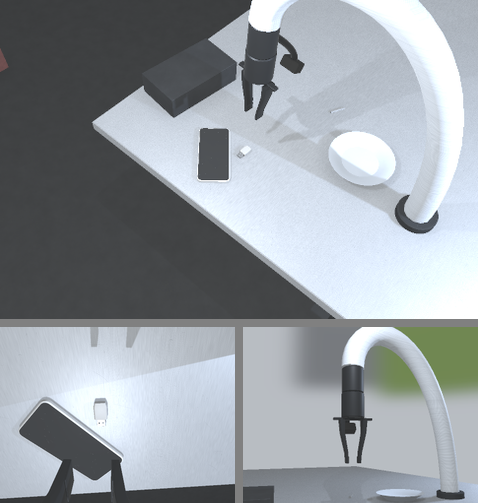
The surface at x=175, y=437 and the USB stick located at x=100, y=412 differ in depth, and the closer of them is the USB stick located at x=100, y=412.
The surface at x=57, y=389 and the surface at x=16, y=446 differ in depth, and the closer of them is the surface at x=57, y=389.
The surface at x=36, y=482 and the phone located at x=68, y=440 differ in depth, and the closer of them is the phone located at x=68, y=440.
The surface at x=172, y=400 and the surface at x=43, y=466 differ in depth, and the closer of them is the surface at x=172, y=400.
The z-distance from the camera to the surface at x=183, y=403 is 23.4 cm.
